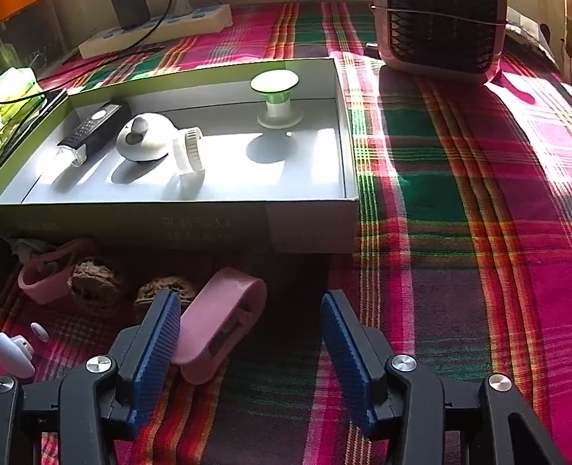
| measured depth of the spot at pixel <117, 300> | 0.138 meters |
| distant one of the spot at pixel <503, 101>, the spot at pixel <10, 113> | the spot at pixel <10, 113> |
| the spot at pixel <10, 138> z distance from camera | 0.320 meters |
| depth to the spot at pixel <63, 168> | 0.230 meters |
